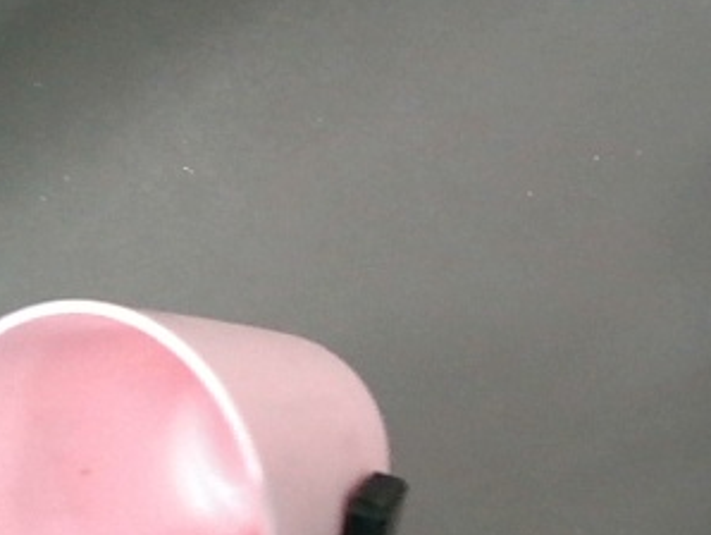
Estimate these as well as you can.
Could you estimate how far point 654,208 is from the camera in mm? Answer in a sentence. The depth of point 654,208 is 513 mm.
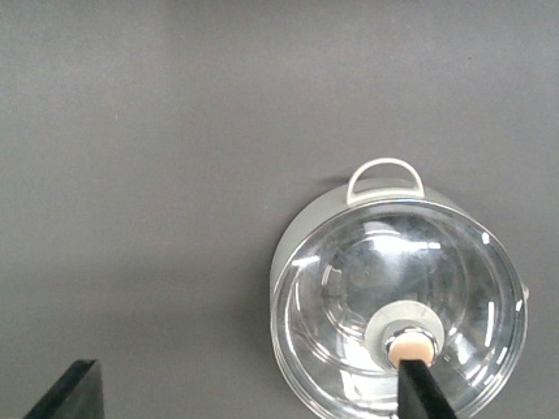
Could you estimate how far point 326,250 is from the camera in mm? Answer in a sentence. The depth of point 326,250 is 541 mm.
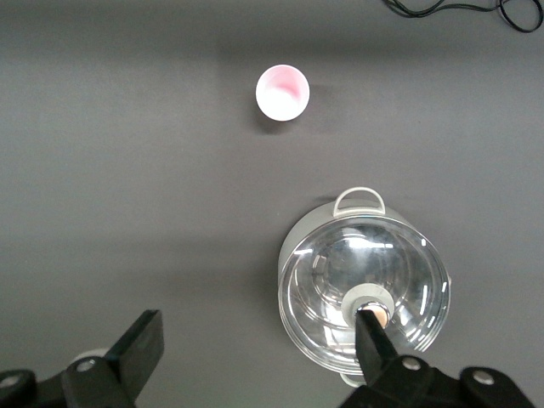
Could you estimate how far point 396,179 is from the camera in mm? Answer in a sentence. The depth of point 396,179 is 565 mm.
